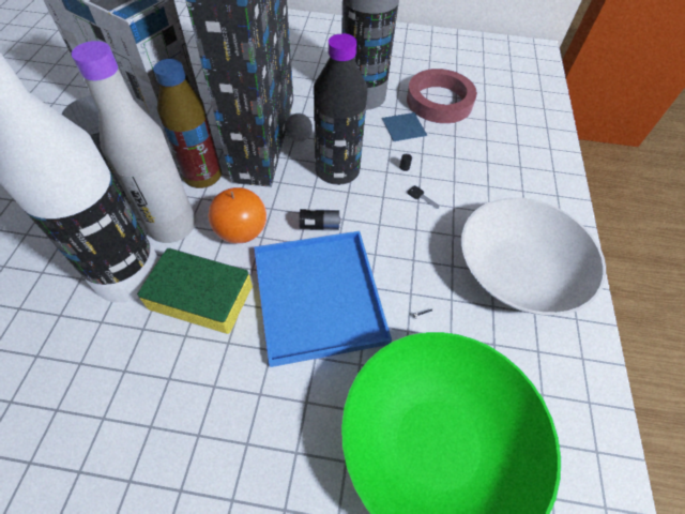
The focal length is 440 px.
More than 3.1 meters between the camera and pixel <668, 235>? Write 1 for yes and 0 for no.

0

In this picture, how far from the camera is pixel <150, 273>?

0.475 meters

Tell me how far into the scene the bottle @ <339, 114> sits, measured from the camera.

0.505 meters

